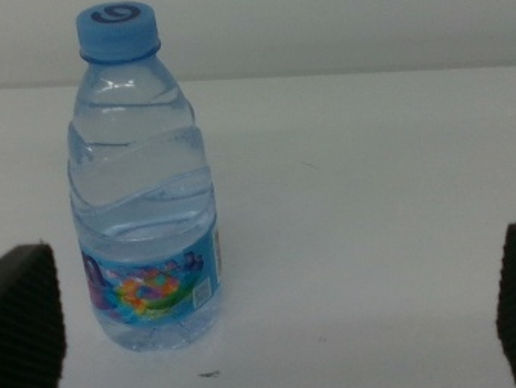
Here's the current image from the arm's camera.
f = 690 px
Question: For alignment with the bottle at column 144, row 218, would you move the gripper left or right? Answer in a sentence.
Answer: To line up with the bottle at column 144, row 218, the gripper must shift left.

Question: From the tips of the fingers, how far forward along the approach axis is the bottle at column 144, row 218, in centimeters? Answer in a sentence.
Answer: Measured along the approach axis, the fingertips are short of the bottle at column 144, row 218 by 15.9 cm.

